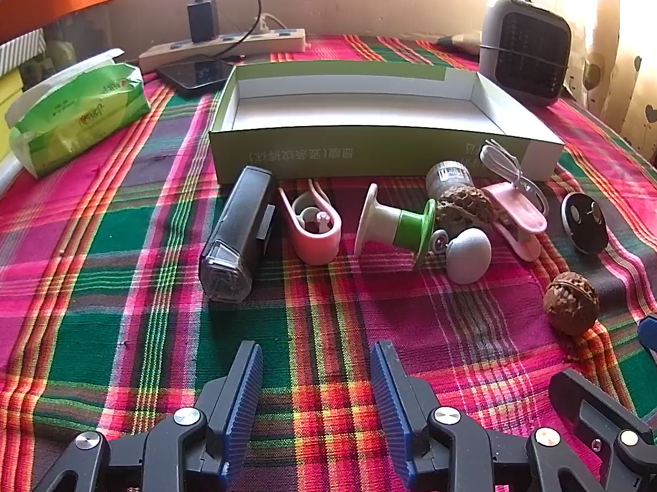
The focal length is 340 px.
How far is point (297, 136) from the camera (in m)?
0.18
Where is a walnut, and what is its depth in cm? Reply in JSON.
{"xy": [572, 309], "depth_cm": 11.9}
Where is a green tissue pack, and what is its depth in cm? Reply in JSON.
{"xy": [74, 116], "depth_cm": 22.4}
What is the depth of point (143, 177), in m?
0.21
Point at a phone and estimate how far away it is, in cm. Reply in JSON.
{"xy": [204, 75], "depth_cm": 32.9}
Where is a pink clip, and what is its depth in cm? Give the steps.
Pixel: (315, 249)
Opposite edges: (289, 229), (338, 215)
Size in pixels = sqrt((338 - 289)**2 + (229 - 215)**2) = 51 px
Real size ~ 2.3 cm
Depth = focal length * real size / size in pixels = 340 * 2.3 / 51 = 15.3 cm
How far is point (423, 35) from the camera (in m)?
0.55
